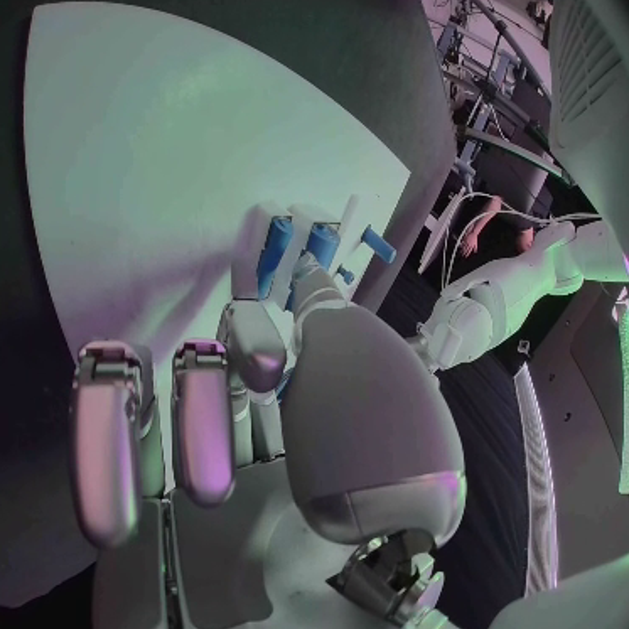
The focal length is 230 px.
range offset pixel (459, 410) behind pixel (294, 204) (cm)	129.8
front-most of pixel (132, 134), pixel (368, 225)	pixel (132, 134)
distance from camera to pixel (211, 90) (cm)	7.2
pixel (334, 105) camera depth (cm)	13.1
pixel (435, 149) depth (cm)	36.4
